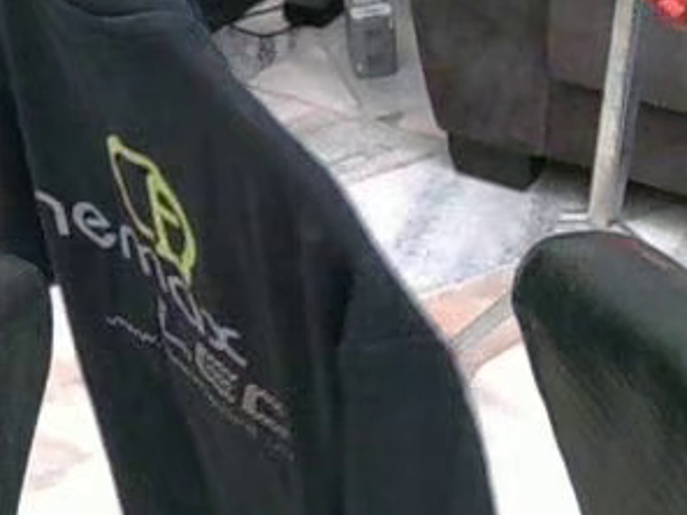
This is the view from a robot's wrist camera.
Give the range difference of pixel (456,249) relative to pixel (393,291). Answer in cm. Just the number.

103.1

Okay, how far behind pixel (152,318) does pixel (467,281) sit in cm? Just the number.

80.4

Guess how far pixel (446,66) is from the lens. Answer in cm. Just the number.

136.3

